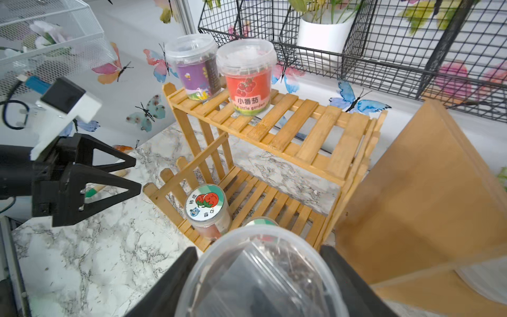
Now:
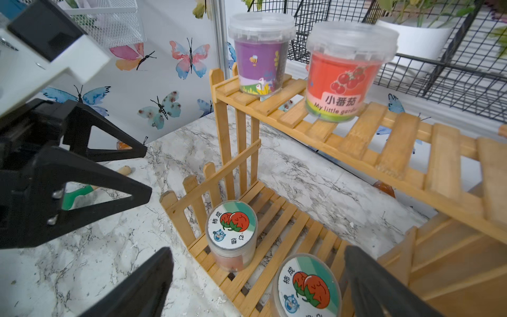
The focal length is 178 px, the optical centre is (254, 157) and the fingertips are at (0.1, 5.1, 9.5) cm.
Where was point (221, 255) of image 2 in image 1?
[197, 226]
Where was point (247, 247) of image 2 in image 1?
[217, 217]
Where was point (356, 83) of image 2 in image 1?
[251, 88]
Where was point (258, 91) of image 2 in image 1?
[199, 97]
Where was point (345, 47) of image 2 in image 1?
[233, 67]
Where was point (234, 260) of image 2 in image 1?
[211, 230]
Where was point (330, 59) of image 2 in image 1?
[227, 75]
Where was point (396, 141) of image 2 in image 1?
[289, 124]
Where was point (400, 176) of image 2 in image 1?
[280, 150]
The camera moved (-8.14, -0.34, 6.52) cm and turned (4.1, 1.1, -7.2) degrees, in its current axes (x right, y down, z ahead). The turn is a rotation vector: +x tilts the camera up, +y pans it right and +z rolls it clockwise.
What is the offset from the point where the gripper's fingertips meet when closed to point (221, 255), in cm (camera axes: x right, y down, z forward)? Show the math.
In image 1: (197, 226)
Lens distortion: small
With the camera's turn undone = (197, 226) rotated by (-4.1, -1.1, 7.2) degrees = (182, 233)
Shift in x = 182 - 221 = -39 px
Pixels from centre = 182 - 254 = -72 px
Depth = (focal length · move right - pixels from centre · move ahead) / shift = (178 · (-8.14) - (-72) · 6.52) / (-39) = (-1448.92 - (-469.44)) / (-39) = -979.48 / (-39) = 25.1 cm
Right of the camera ≈ -4.7 cm
Down from the camera ≈ 12.9 cm
From the fingertips = (right, down, depth) - fingertips = (-4.7, 12.9, 25.1) - (0.1, 5.1, 9.5) = (-4.8, 7.8, 15.6) cm
Would closing now pinch that exact spot? no
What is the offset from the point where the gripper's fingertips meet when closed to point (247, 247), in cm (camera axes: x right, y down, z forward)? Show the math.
In image 1: (217, 217)
Lens distortion: small
With the camera's turn undone = (217, 217) rotated by (-4.1, -1.1, 7.2) degrees = (204, 226)
Shift in x = 204 - 247 = -43 px
Pixels from centre = 204 - 254 = -50 px
Depth = (focal length · move right - pixels from centre · move ahead) / shift = (178 · (-8.14) - (-50) · 6.52) / (-43) = (-1448.92 - (-326)) / (-43) = -1122.92 / (-43) = 26.1 cm
Right of the camera ≈ -1.1 cm
Down from the camera ≈ 12.3 cm
From the fingertips = (right, down, depth) - fingertips = (-1.1, 12.3, 26.1) - (0.1, 5.1, 9.5) = (-1.2, 7.2, 16.6) cm
Would closing now pinch that exact spot? no
